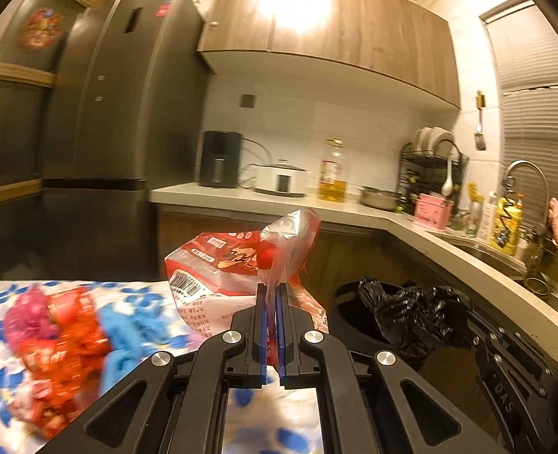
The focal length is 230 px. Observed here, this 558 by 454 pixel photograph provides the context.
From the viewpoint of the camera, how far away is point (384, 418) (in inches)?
1.80

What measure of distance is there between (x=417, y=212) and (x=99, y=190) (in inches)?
52.65

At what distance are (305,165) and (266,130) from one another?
0.322m

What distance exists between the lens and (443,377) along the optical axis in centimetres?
39.3

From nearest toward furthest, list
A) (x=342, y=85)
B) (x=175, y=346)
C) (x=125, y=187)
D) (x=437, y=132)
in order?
1. (x=175, y=346)
2. (x=125, y=187)
3. (x=437, y=132)
4. (x=342, y=85)

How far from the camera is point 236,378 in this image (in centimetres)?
6.5

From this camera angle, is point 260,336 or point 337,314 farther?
point 337,314

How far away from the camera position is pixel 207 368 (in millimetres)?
61

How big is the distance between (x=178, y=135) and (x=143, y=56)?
464 mm

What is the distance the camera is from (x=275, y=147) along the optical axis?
136.8 centimetres

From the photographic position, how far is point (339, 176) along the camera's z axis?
3.965ft

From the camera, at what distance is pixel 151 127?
0.752m

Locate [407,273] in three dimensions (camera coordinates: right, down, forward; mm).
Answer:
(457, 160, 720)

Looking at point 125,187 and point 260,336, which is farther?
point 125,187

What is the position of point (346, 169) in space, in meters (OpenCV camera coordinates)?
(0.372, -0.316, 1.219)

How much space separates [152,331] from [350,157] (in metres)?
1.415

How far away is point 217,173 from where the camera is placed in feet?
3.667

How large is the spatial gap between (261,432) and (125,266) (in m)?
0.881

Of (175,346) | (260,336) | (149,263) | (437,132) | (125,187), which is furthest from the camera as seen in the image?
(437,132)

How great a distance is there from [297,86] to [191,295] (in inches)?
58.79

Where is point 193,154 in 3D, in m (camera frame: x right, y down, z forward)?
(-0.507, -0.437, 1.276)

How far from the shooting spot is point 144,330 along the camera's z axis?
29.1 cm
